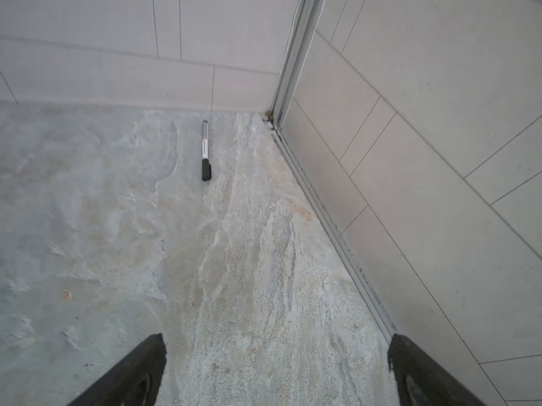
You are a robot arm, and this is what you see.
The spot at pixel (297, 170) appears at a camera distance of 50.7 cm.
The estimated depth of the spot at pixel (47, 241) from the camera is 25.6 cm.
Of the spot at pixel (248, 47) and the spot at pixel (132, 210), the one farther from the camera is the spot at pixel (248, 47).
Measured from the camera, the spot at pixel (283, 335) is 25.8 cm away.
